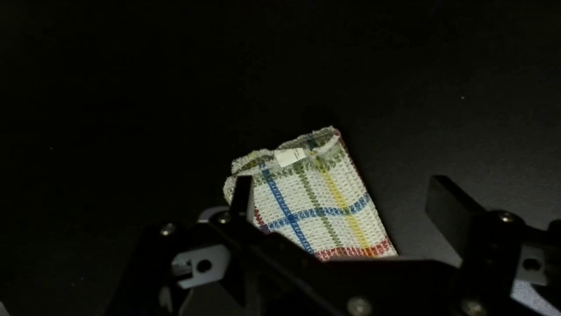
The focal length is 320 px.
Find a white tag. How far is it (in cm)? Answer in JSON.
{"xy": [289, 156], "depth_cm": 27.5}
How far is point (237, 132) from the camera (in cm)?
28.6
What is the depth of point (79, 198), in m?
0.385
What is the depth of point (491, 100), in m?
0.220
